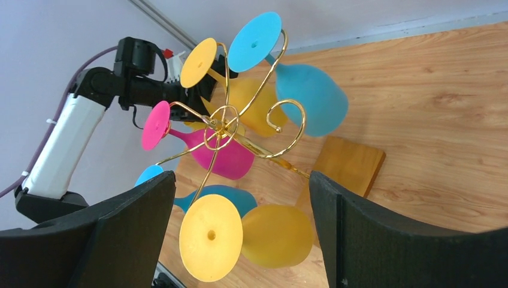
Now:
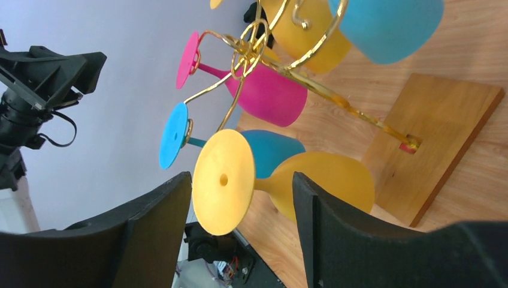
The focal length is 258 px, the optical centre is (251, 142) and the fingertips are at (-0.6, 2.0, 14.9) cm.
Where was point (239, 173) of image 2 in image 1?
[227, 229]
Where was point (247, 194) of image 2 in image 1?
[236, 247]
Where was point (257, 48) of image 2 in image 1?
[228, 127]
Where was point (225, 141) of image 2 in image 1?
[211, 203]
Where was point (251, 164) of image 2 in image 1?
[239, 221]
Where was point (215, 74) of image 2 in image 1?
[179, 137]
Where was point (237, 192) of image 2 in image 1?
[226, 246]
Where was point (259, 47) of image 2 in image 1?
[230, 126]
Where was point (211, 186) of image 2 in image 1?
[199, 240]
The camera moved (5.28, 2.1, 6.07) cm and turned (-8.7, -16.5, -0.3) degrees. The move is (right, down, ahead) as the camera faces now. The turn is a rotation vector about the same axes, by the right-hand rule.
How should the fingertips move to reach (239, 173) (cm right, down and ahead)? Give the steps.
Same point in image 1: (227, 229)
Lens distortion: small
With the camera's turn undone = (227, 229) rotated by (8.7, 16.5, 0.3) degrees = (301, 188)
Parallax in x = 301 - 239 = 62 px
Pixels from centre = 301 - 251 = 50 px
Depth = (focal length · move right - pixels from centre · move ahead) / parallax = (258 · 5.28 - 50 · 6.07) / 62 = (1362.24 - 303.5) / 62 = 1058.74 / 62 = 17.1 cm
Right of the camera = (x - centre x) · depth / focal length = (239 - 251) · 17.1 / 258 = -0.8 cm
Down from the camera = (y - centre y) · depth / focal length = (173 - 142) · 17.1 / 258 = 2.1 cm
Offset = (right, down, depth) - fingertips = (-0.8, 2.1, 17.1) - (-0.6, 2.0, 14.9) = (-0.2, 0.1, 2.2) cm
Between the fingers? maybe
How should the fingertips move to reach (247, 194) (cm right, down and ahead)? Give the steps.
Same point in image 1: (236, 247)
Lens distortion: small
With the camera's turn undone = (236, 247) rotated by (8.7, 16.5, 0.3) degrees = (310, 206)
Parallax in x = 310 - 247 = 63 px
Pixels from centre = 310 - 251 = 59 px
Depth = (focal length · move right - pixels from centre · move ahead) / parallax = (258 · 5.28 - 59 · 6.07) / 63 = (1362.24 - 358.13) / 63 = 1004.11 / 63 = 15.9 cm
Right of the camera = (x - centre x) · depth / focal length = (247 - 251) · 15.9 / 258 = -0.2 cm
Down from the camera = (y - centre y) · depth / focal length = (194 - 142) · 15.9 / 258 = 3.2 cm
Offset = (right, down, depth) - fingertips = (-0.2, 3.2, 15.9) - (-0.6, 2.0, 14.9) = (0.4, 1.2, 1.0) cm
Between the fingers? maybe
